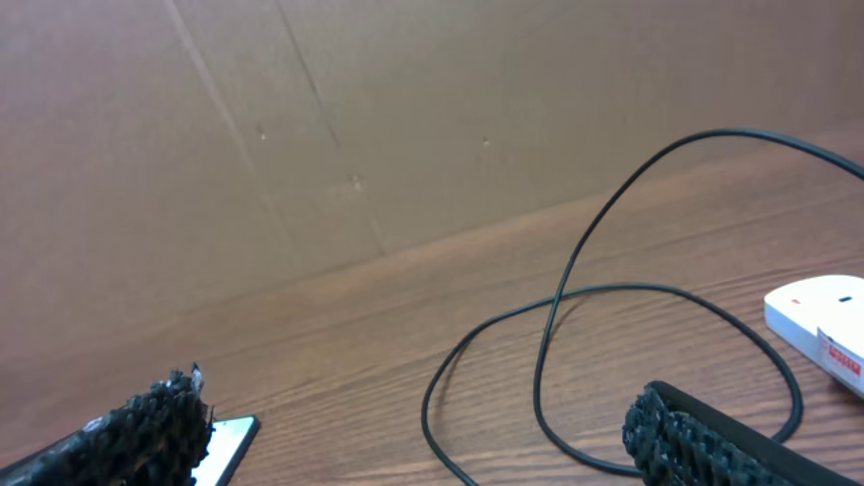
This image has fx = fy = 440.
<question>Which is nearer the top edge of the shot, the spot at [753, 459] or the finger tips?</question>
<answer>The finger tips are nearer the top of the shot than the spot at [753, 459].</answer>
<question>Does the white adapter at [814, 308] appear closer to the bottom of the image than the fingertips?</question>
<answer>No.</answer>
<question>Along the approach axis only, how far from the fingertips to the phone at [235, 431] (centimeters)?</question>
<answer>About 22.0 centimeters along the axis.</answer>
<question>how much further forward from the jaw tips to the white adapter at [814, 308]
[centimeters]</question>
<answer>I'd say 16.6 centimeters.</answer>
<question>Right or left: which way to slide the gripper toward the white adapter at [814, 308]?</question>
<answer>Right!</answer>
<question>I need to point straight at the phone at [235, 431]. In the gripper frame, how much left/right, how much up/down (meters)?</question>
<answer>The in-plane displacement from the gripper axis to the phone at [235, 431] amounts to 0.179 meters to the left and 0.256 meters down.</answer>
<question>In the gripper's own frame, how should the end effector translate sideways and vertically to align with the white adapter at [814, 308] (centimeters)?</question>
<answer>The gripper should go 24.8 centimeters to the right and 8.4 centimeters down.</answer>
